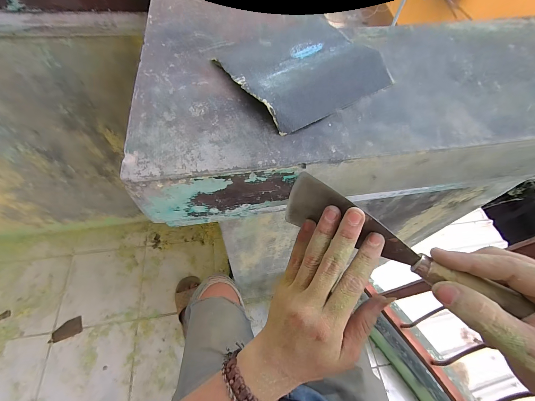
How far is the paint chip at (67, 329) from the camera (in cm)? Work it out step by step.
Endpoints: (48, 342), (82, 327)
True span ≈ 13.9 cm
Apparent span = √((82 - 48)² + (342 - 327)²) = 37 px
Focal length ≈ 240 px
Depth = focal length · true span / apparent span = 240 · 13.9 / 37 = 90.2 cm
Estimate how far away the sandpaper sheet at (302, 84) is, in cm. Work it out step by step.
Endpoints: (213, 59), (392, 81)
True span ≈ 18.1 cm
Apparent span = √((392 - 213)² + (81 - 59)²) = 180 px
Depth = focal length · true span / apparent span = 240 · 18.1 / 180 = 24.1 cm
